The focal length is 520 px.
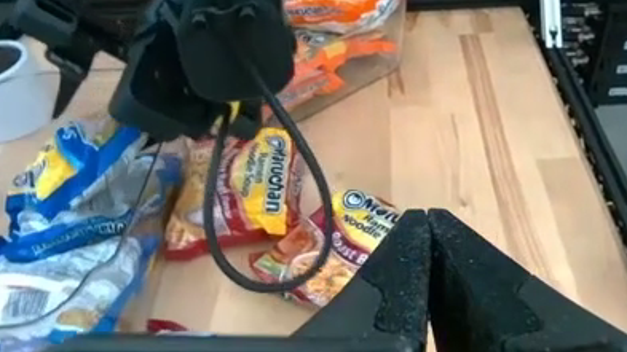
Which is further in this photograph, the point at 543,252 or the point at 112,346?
the point at 543,252

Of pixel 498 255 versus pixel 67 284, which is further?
pixel 67 284

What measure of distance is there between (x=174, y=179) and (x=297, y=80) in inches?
6.29

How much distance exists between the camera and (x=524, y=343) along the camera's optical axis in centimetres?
5.5

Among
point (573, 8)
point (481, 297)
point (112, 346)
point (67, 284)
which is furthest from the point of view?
point (573, 8)

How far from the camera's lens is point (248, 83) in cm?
29.8

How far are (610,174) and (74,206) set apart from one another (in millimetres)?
462

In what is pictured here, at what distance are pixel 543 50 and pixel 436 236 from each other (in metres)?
0.605

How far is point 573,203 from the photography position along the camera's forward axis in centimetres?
44.4

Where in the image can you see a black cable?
[326, 206]

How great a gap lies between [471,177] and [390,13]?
207 mm

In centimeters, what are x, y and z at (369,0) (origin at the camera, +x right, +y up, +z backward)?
(6.0, 18.8, -53.8)

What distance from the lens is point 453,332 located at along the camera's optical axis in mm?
80

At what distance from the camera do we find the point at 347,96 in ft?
1.928

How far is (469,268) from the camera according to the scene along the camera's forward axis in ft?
0.248

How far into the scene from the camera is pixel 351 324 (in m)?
0.062

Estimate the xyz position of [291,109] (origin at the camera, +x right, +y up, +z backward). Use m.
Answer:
(-0.023, 0.072, -0.556)

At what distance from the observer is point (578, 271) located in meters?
0.398
